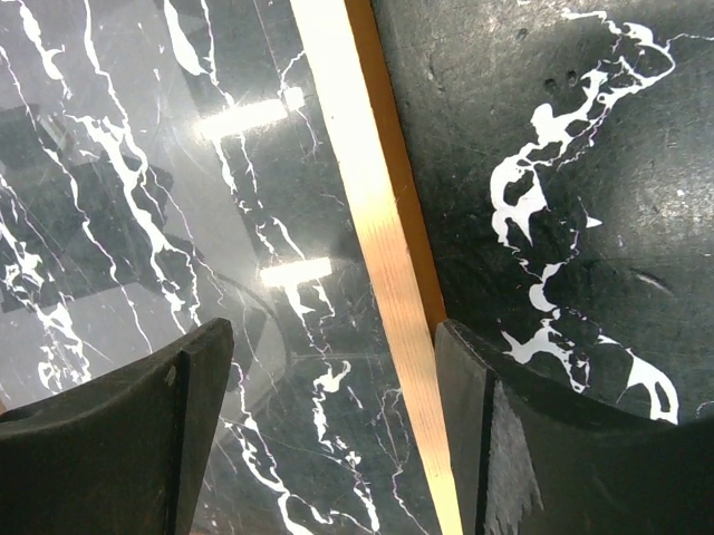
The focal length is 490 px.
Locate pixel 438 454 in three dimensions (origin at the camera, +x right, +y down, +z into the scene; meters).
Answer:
(0.029, 0.067, 0.172)

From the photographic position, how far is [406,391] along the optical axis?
167 mm

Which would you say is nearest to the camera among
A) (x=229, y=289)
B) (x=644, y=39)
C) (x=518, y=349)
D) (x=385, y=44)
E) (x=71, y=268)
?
(x=644, y=39)

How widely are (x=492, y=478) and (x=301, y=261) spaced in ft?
0.372

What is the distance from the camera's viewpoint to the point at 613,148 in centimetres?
13.0

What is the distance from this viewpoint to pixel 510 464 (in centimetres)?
7.9

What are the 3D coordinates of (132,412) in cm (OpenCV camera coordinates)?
(-3.8, 2.5, 8.2)

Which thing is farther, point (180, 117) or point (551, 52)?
point (180, 117)

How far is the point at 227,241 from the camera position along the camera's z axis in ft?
0.638

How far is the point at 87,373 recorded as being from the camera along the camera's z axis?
0.272 meters

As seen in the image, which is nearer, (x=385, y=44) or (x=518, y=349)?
(x=385, y=44)

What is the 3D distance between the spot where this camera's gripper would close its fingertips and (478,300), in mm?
51

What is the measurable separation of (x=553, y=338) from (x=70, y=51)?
21.0 centimetres

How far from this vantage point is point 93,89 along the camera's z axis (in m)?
0.192

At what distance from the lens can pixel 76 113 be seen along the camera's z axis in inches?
7.88

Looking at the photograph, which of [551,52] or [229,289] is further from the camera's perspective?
[229,289]

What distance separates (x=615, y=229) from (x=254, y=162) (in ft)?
0.394

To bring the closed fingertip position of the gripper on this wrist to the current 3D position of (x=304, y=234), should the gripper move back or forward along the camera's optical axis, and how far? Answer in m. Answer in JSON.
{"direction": "forward", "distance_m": 0.030}

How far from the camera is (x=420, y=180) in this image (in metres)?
0.154

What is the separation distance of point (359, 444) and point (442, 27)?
163 mm

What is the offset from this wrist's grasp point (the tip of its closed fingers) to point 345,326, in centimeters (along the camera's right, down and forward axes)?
(0.4, 0.4, 3.9)

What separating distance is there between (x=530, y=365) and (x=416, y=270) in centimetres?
5.3

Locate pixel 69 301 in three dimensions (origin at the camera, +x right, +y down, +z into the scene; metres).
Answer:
(-0.151, 0.018, 0.252)

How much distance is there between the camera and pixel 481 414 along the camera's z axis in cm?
9.6

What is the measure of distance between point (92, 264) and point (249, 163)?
0.112m

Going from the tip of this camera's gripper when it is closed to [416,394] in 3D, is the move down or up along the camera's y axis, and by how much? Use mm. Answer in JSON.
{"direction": "down", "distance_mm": 24}

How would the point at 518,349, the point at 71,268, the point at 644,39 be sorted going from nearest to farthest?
the point at 644,39 < the point at 518,349 < the point at 71,268
